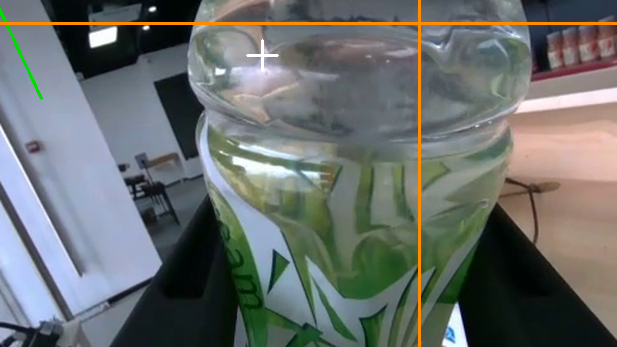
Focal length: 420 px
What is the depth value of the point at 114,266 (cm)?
It's about 334.5 centimeters away.
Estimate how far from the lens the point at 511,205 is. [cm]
73.1 centimeters, roughly.
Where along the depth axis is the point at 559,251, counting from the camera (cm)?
It's roughly 55.5 centimeters from the lens.
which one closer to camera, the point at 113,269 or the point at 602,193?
Closer: the point at 602,193
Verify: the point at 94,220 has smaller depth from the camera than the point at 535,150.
Nope
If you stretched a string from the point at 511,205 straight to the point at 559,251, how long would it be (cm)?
Around 18.4 centimeters, point to point.
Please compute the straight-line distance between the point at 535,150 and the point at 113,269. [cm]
My estimate is 332.7 centimeters.
